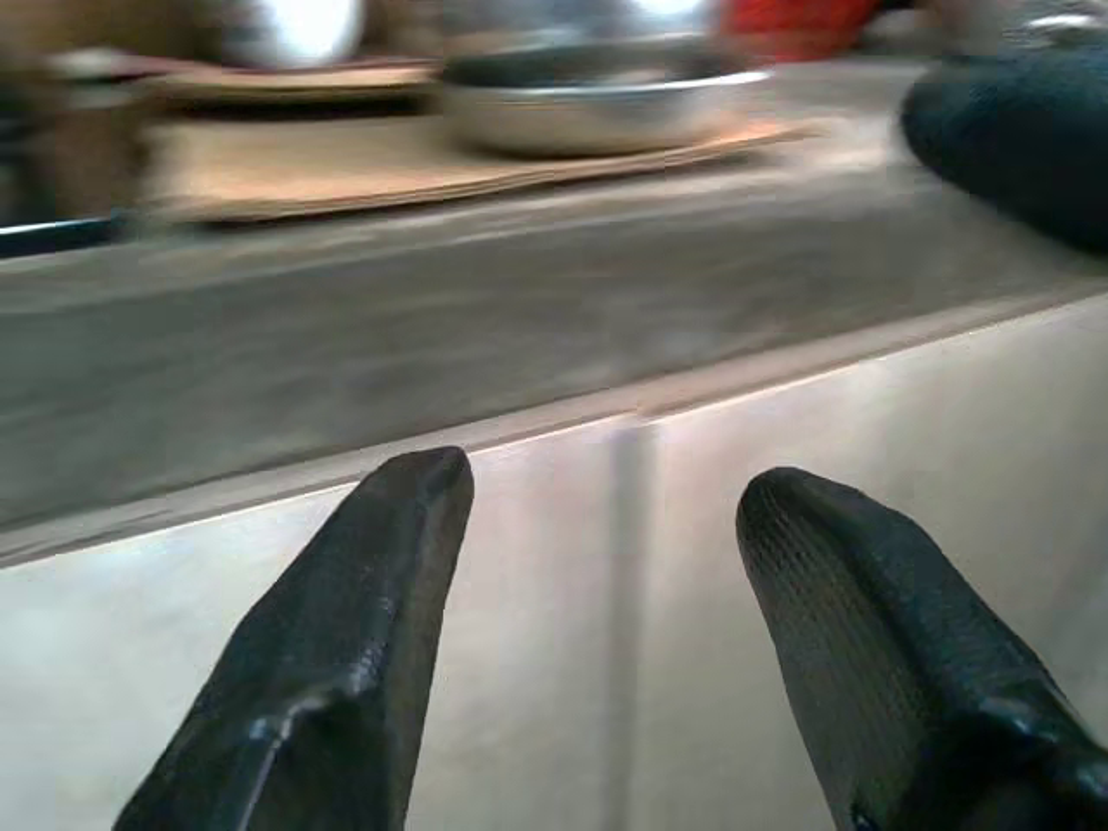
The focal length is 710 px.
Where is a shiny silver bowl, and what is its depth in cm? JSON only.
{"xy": [575, 99], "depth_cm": 26.5}
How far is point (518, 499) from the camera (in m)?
0.309
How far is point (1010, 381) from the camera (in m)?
0.409
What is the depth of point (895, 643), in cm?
6.2
